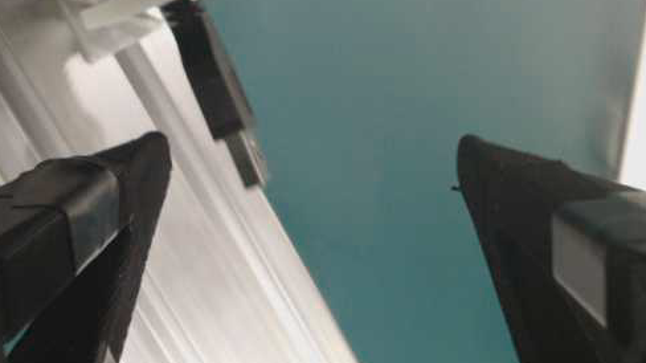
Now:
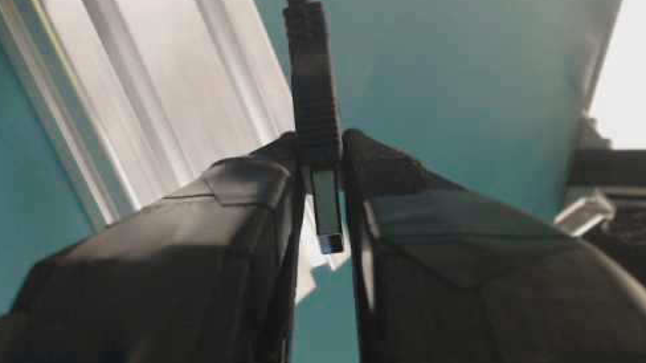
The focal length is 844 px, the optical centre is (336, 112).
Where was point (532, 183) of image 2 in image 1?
hidden
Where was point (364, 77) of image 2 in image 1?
[371, 188]
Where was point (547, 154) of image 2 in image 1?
hidden
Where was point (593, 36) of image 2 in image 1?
[614, 98]
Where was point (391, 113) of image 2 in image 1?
[403, 219]
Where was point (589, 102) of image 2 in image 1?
[617, 167]
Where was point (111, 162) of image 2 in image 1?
hidden
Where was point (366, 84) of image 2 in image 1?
[373, 194]
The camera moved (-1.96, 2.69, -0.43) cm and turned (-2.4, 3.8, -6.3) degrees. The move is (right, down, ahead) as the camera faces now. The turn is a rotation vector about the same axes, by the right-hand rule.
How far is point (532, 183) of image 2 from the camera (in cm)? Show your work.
Same point in image 1: hidden, so can't triangulate
Depth by eye ≈ 37.5 cm
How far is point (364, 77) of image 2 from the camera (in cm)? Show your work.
Same point in image 1: (371, 188)
Lens distortion: small
Corrected for the turn = (371, 188) rotated by (2.4, -3.8, 6.3) degrees = (308, 153)
Disparity in y = 153 - 77 = 76 px
Pixels from centre = 153 - 112 = 41 px
Depth = (focal length × move down - pixels from centre × move ahead) / disparity = (844 × 2.69 - 41 × (-0.43)) / 76 = (2270.36 - (-17.63)) / 76 = 2287.99 / 76 = 30.1 cm
